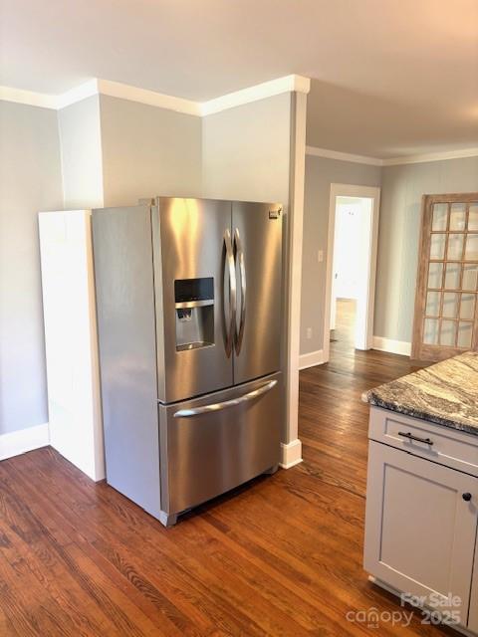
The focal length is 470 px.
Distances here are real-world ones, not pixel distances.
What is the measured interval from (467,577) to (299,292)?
180 centimetres

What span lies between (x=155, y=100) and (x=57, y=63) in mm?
718

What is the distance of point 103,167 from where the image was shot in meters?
2.94

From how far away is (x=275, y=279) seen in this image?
286cm

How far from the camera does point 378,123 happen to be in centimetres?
399

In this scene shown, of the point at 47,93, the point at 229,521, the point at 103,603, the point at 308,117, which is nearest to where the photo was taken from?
the point at 103,603

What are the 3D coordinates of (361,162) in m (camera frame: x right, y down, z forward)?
(1.49, -1.88, 5.73)

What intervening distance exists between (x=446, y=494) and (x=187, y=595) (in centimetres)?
118

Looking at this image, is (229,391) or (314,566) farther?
(229,391)

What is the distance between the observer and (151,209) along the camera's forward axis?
2.31m

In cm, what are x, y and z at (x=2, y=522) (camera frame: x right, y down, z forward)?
(-129, 111, 259)

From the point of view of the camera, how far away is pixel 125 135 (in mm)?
3016

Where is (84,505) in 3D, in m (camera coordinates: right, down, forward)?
(-0.90, 1.08, 2.75)

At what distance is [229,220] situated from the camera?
8.37 feet

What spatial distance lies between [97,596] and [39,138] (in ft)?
9.13

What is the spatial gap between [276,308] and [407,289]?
3.56 m

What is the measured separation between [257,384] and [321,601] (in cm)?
118

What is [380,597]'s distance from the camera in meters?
2.04

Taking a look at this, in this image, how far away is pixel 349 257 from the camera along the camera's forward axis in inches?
436

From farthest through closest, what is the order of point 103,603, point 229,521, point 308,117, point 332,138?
point 332,138
point 308,117
point 229,521
point 103,603

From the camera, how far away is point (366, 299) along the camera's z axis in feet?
20.3

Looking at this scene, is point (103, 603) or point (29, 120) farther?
point (29, 120)

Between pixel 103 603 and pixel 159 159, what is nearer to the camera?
pixel 103 603
